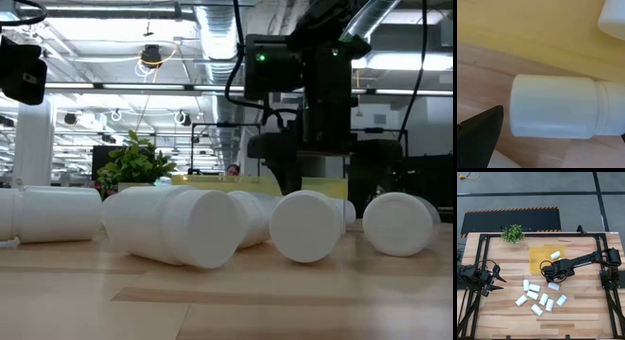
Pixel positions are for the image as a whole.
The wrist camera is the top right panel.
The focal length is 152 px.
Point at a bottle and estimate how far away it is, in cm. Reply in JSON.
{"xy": [570, 107], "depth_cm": 8.3}
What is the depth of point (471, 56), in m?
0.115
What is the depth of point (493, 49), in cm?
11.3
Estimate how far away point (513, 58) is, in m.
0.115
